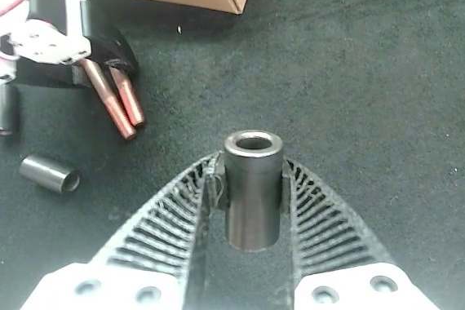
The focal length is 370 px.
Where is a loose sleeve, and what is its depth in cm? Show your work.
Position in the image: (49, 173)
Edges: (21, 162), (78, 185)
Apparent size = sqrt((78 - 21)^2 + (185 - 162)^2) = 61 px
Actual size: about 4.0 cm
Depth = focal length * actual size / apparent size = 370 * 4.0 / 61 = 24.3 cm
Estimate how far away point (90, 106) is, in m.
0.27
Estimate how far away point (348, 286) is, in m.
0.08
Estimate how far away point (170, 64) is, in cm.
26.6
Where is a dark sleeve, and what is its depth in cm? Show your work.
Position in the image: (253, 191)
Edges: (227, 191), (281, 189)
Apparent size = sqrt((281 - 227)^2 + (191 - 189)^2) = 54 px
Actual size: about 1.8 cm
Depth = focal length * actual size / apparent size = 370 * 1.8 / 54 = 12.3 cm
